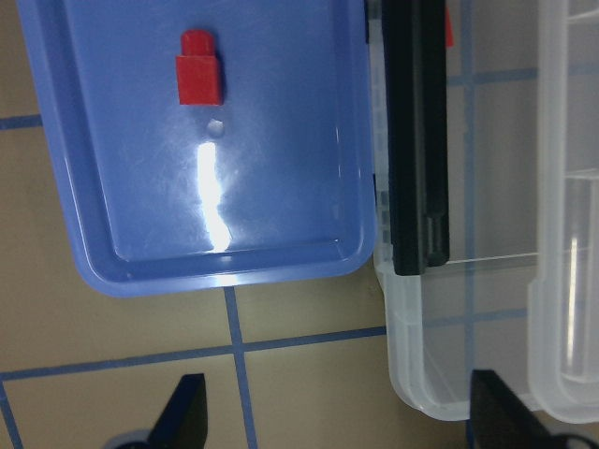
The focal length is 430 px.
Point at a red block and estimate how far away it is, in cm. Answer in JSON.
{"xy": [198, 69], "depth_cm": 34.0}
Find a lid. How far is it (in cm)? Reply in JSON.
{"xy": [244, 191], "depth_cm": 39.6}
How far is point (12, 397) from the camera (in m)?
0.431
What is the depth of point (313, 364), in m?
0.447
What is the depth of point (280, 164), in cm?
39.2
